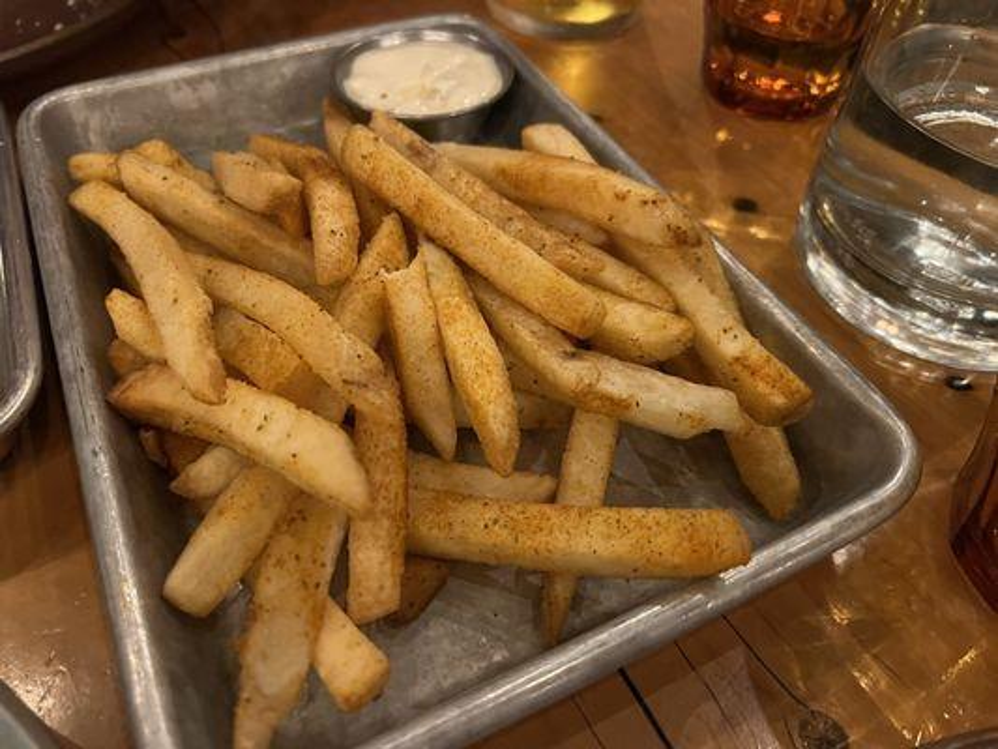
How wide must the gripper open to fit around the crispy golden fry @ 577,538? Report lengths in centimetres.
approximately 1.6 centimetres
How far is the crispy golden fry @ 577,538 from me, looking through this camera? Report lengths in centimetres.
approximately 35.5 centimetres
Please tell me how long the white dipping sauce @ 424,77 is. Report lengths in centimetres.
approximately 5.6 centimetres
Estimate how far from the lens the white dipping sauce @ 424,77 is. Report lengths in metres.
approximately 0.516 metres
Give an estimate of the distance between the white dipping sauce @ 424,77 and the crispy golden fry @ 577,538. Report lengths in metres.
approximately 0.221 metres
